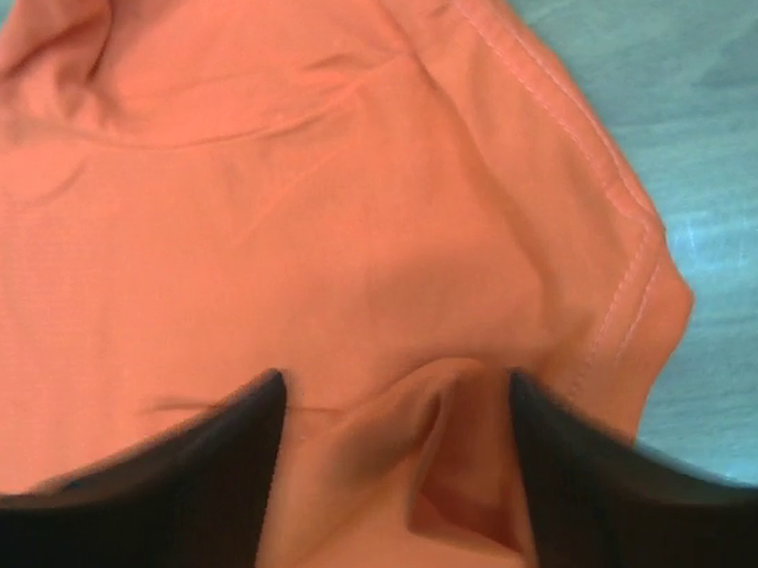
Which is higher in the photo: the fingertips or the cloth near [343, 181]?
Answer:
the cloth near [343, 181]
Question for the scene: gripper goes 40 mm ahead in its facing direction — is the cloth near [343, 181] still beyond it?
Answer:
yes
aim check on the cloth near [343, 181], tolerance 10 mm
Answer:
no
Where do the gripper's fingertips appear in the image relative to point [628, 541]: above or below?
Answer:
above
